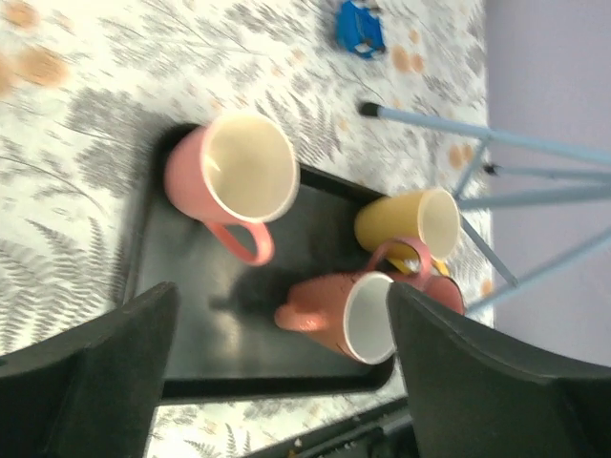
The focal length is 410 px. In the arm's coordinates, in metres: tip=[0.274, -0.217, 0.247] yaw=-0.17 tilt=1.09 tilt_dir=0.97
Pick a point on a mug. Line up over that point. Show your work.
Mug: pixel (231, 166)
Spot straight below the gripper: (108, 270)
Error right in the image ≈ 0.088 m
Error up in the image ≈ 0.090 m
Image right, in the arm's axes = (cos(yaw), sin(yaw)) = (cos(-0.17), sin(-0.17)) = (0.986, -0.169)
Image up, in the arm's axes = (-sin(yaw), cos(yaw)) = (0.169, 0.986)
Move = error right · image right + error up · image up = 0.088 · (0.986, -0.169) + 0.090 · (0.169, 0.986) = (0.102, 0.074) m
Goal = tip + move = (0.274, -0.217) + (0.102, 0.074) = (0.376, -0.143) m
Distance to move = √(0.102² + 0.074²) = 0.126 m
Lined up before moving (within 0.02 m)? 0.126 ≥ 0.02, so no
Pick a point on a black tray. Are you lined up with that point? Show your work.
Black tray: pixel (237, 360)
Spot straight below the gripper: (108, 270)
Error right in the image ≈ 0.122 m
Error up in the image ≈ -0.091 m
Image right, in the arm's axes = (cos(yaw), sin(yaw)) = (cos(-0.17), sin(-0.17)) = (0.986, -0.169)
Image up, in the arm's axes = (-sin(yaw), cos(yaw)) = (0.169, 0.986)
Move = error right · image right + error up · image up = 0.122 · (0.986, -0.169) + (-0.091) · (0.169, 0.986) = (0.105, -0.110) m
Goal = tip + move = (0.274, -0.217) + (0.105, -0.110) = (0.379, -0.327) m
Distance to move = √(0.105² + (-0.110)²) = 0.152 m
Lined up (within 0.02 m)? 0.152 ≥ 0.02, so no
